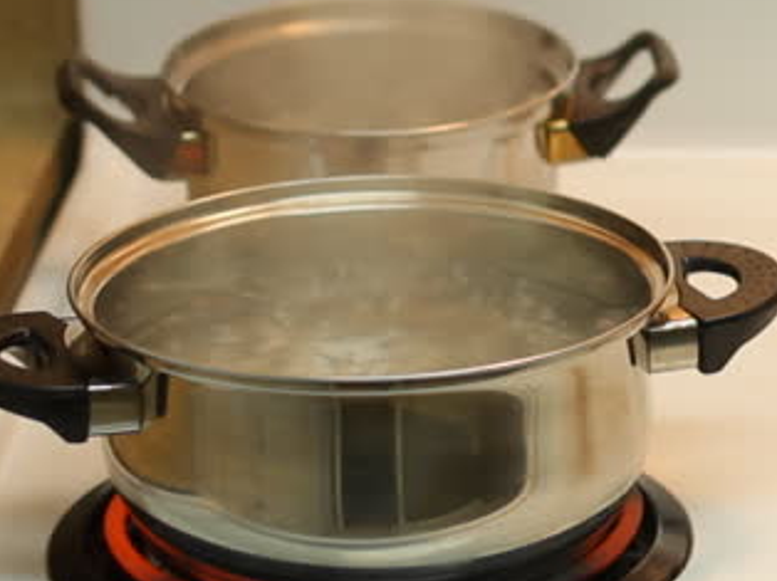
range to the pot rim at <347, 201>: 1.65 m
distant one of the spot at <283, 443>, the spot at <773, 208>: the spot at <773, 208>
the stainless steel pot with loop handle at <372, 364> distance from viewpoint: 1.63 m
range the pot rim at <347, 201> to the stainless steel pot with loop handle at <372, 364>: 0.07 m
the spot at <575, 377> range from camera: 1.49 m
direct distance the spot at <575, 377>–the spot at <283, 443>: 0.11 m
